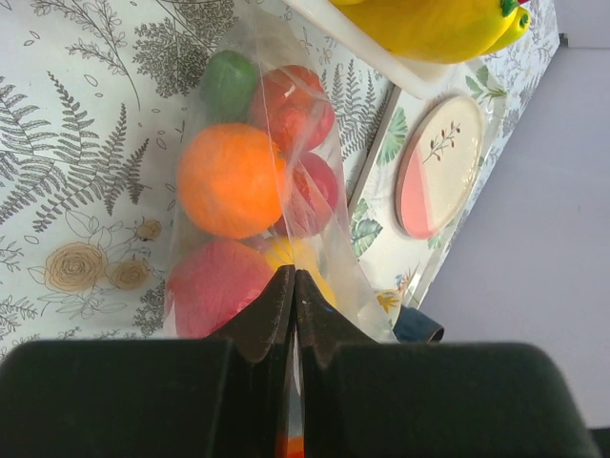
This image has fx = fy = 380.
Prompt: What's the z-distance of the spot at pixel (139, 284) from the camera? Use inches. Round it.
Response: The camera is 12in from the spot at pixel (139, 284).

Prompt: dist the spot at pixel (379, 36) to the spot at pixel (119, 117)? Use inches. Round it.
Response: Around 7in, point to point.

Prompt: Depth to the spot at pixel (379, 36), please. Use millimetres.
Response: Approximately 240mm.

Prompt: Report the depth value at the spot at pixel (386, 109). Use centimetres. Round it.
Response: I'd estimate 42cm.

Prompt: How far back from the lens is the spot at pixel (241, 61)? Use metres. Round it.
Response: Its depth is about 0.25m.

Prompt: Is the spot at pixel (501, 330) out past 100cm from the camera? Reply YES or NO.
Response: NO

